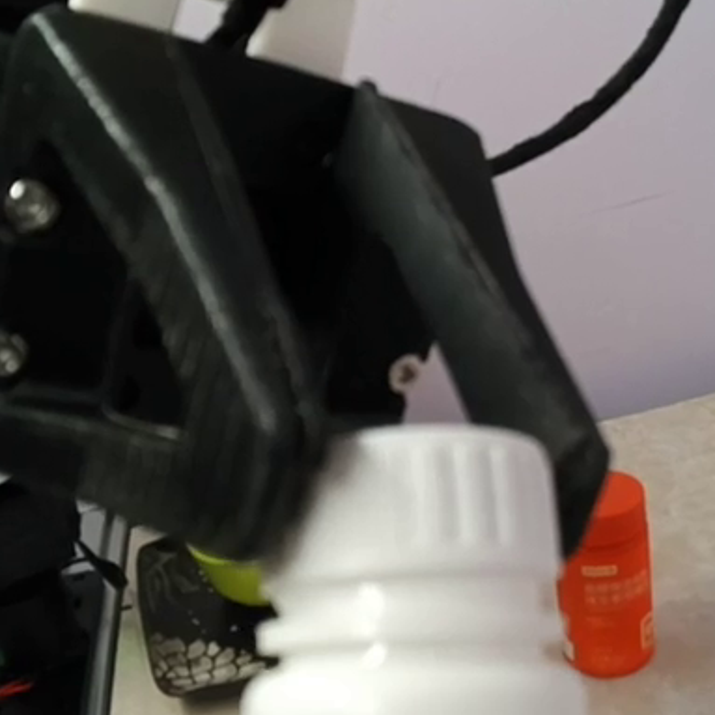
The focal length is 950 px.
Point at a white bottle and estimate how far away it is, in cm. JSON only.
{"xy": [415, 635], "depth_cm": 7.5}
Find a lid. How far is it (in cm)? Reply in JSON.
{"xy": [618, 514], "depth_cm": 47.8}
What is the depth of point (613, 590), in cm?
48.9
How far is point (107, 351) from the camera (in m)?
0.130
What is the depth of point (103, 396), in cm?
13.2
